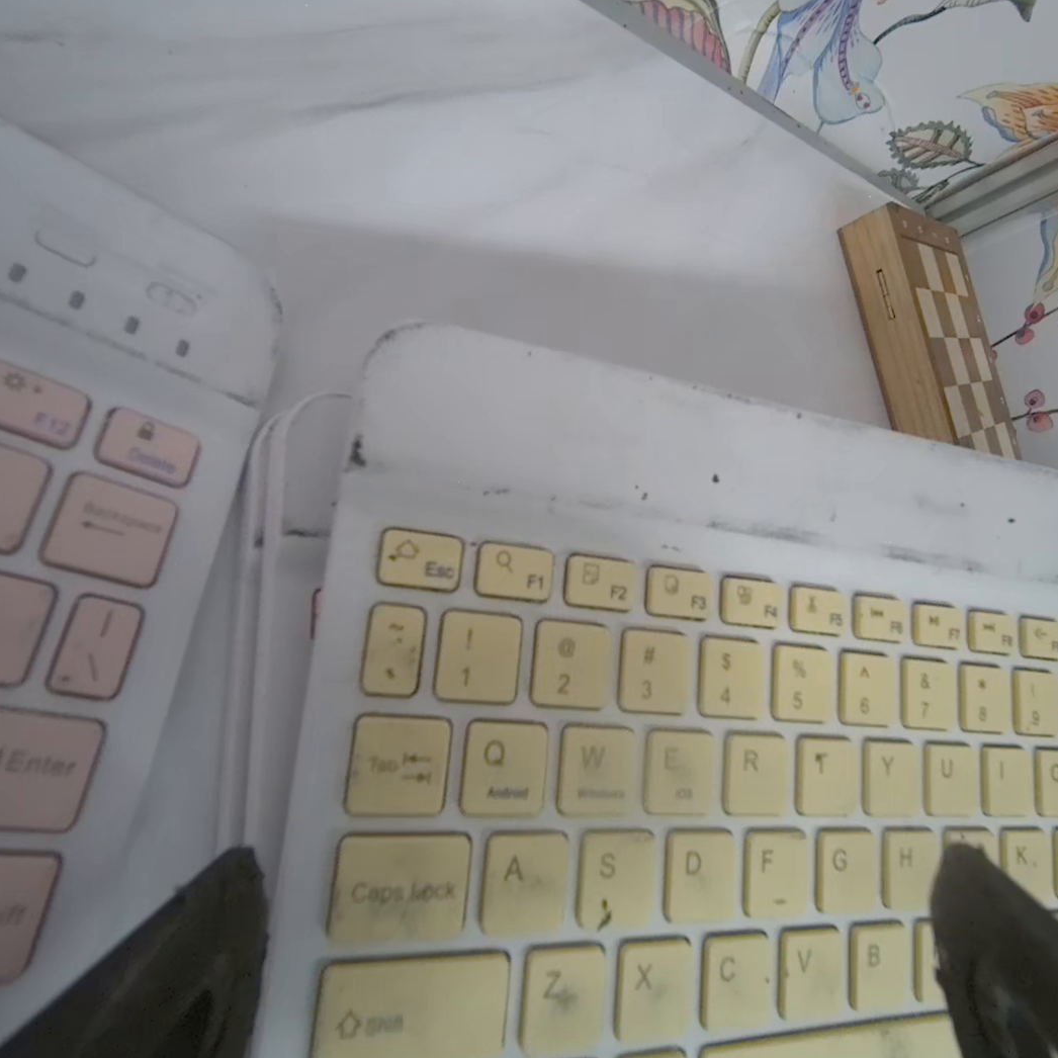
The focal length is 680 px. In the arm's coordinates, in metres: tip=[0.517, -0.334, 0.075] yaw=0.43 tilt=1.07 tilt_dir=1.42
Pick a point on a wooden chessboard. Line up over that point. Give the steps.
Wooden chessboard: pixel (940, 331)
Spot straight below the gripper: (545, 878)
Offset right in the image ≈ 0.278 m
Offset up in the image ≈ 0.224 m
Image right, in the arm's axes = (cos(yaw), sin(yaw)) = (cos(0.43), sin(0.43)) = (0.909, 0.417)
Image up, in the arm's axes = (-sin(yaw), cos(yaw)) = (-0.417, 0.909)
Move = offset right * image right + offset up * image up = 0.278 * (0.909, 0.417) + 0.224 * (-0.417, 0.909) = (0.159, 0.320) m
Target = tip + move = (0.517, -0.334) + (0.159, 0.320) = (0.676, -0.014) m
Distance to move = sqrt(0.159^2 + 0.320^2) = 0.357 m
Lined up before moving (within 0.02 m)? 0.357 >= 0.02, so no
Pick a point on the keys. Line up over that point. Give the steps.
Keys: pixel (692, 752)
Spot straight below the gripper: (545, 878)
Offset right in the image ≈ 0.024 m
Offset up in the image ≈ 0.017 m
Image right, in the arm's axes = (cos(yaw), sin(yaw)) = (cos(0.43), sin(0.43)) = (0.909, 0.417)
Image up, in the arm's axes = (-sin(yaw), cos(yaw)) = (-0.417, 0.909)
Move = offset right * image right + offset up * image up = 0.024 * (0.909, 0.417) + 0.017 * (-0.417, 0.909) = (0.015, 0.025) m
Target = tip + move = (0.517, -0.334) + (0.015, 0.025) = (0.532, -0.309) m
Distance to move = sqrt(0.015^2 + 0.025^2) = 0.029 m
Lined up before moving (within 0.02 m)? 0.029 >= 0.02, so no
